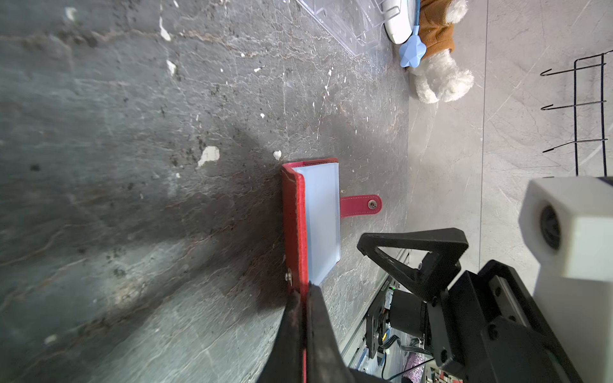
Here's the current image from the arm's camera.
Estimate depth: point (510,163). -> 0.548 m
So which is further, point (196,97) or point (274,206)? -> Point (274,206)
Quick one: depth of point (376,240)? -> 0.178 m
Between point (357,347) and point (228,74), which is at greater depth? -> Point (357,347)
